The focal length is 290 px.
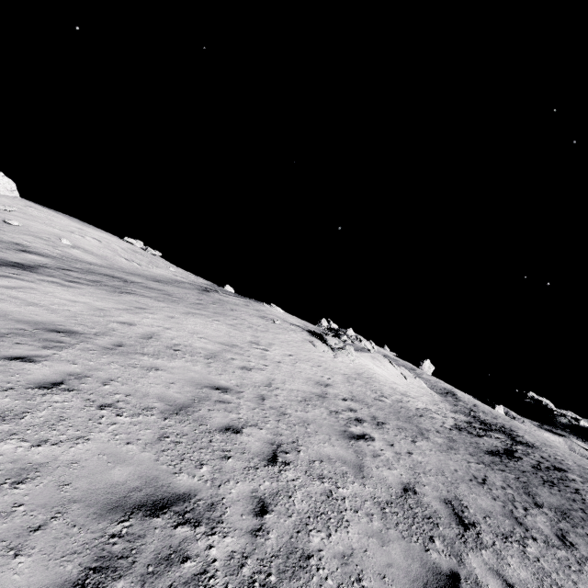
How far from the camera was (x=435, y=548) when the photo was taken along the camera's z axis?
4812mm

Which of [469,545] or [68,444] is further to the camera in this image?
[469,545]

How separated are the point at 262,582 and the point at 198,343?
8.18m

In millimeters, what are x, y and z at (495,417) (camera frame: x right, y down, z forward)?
(18810, 11526, 27422)

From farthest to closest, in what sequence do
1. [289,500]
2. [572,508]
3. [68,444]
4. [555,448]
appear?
[555,448], [572,508], [289,500], [68,444]

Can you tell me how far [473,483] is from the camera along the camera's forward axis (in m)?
8.23

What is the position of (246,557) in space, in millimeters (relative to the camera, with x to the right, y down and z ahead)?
(-544, 3025, 3379)

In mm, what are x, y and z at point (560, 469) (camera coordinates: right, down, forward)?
(12958, 8497, 14273)

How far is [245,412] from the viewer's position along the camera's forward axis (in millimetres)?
7043

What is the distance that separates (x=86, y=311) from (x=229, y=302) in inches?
433

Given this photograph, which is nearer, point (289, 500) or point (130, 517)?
point (130, 517)

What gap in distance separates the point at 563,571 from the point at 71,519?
836 centimetres

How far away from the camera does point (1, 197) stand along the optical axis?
64.2ft

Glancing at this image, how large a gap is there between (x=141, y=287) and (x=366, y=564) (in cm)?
1483

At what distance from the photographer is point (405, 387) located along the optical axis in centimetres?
2012

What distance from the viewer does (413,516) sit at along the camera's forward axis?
5.49 m

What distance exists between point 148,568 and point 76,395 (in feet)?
11.0

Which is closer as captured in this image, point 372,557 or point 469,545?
point 372,557

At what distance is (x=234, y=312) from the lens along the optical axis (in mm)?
17047

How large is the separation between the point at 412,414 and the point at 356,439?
7.06 m

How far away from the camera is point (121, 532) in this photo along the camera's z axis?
311 cm

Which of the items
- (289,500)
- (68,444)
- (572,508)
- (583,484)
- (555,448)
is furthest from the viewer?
(555,448)

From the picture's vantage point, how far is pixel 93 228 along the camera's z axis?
84.4 ft
